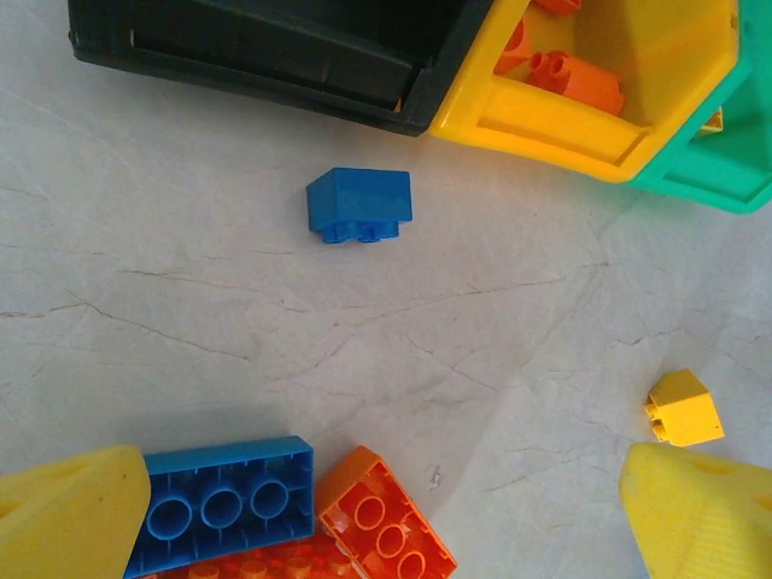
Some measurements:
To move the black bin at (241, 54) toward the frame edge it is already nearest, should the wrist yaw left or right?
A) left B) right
B

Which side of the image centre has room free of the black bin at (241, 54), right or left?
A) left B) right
B

